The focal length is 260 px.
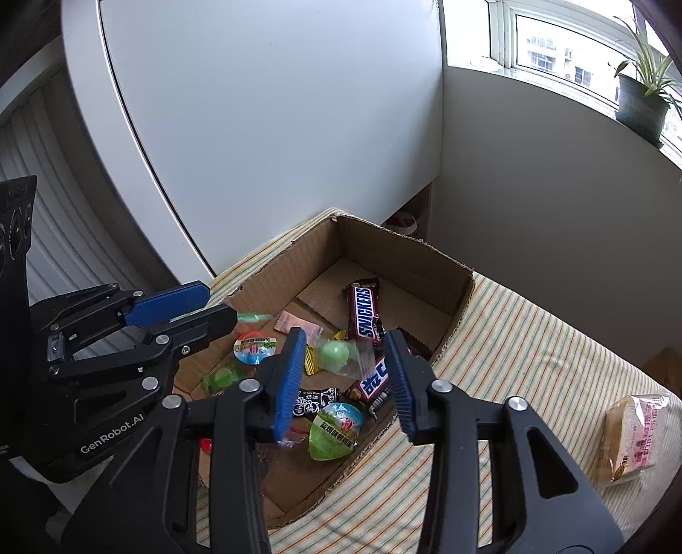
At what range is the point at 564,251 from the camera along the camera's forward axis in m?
0.497

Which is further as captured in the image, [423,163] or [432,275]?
[423,163]

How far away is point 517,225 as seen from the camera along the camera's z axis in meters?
0.576

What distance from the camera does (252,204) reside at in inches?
12.08

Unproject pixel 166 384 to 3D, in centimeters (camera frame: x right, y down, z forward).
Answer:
(-6.8, 4.4, 7.8)

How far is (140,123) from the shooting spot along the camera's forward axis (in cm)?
15.9

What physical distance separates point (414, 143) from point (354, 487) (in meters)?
0.586

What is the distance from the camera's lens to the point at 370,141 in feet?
1.347

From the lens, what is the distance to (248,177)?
0.285 metres

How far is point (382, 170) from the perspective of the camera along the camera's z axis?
1.549ft

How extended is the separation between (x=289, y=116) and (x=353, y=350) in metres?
0.276

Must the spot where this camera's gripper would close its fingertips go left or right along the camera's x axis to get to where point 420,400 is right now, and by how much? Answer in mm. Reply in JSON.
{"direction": "right", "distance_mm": 23}

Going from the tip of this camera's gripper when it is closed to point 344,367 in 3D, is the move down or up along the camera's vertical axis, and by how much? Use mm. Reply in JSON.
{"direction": "down", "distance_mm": 48}

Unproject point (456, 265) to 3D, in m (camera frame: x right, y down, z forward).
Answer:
(0.097, -0.004, 0.211)

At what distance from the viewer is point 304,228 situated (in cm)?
37.0

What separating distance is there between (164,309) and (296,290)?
0.163 m

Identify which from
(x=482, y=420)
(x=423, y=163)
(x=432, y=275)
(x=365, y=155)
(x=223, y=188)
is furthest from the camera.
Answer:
(x=423, y=163)

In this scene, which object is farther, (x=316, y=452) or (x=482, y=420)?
(x=316, y=452)

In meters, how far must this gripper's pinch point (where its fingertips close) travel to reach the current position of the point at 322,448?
0.099

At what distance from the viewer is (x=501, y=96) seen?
40.3 cm

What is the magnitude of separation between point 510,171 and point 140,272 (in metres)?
0.788

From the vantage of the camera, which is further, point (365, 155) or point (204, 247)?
point (365, 155)

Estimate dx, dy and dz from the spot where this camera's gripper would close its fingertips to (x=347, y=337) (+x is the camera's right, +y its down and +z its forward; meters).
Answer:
(0.003, 0.024, 0.100)

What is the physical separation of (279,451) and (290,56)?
396mm

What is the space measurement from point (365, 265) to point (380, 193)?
0.257 m

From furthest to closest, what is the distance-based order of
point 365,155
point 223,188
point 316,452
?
point 365,155 > point 223,188 > point 316,452

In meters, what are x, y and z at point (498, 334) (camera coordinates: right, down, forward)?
(0.155, 0.064, 0.222)
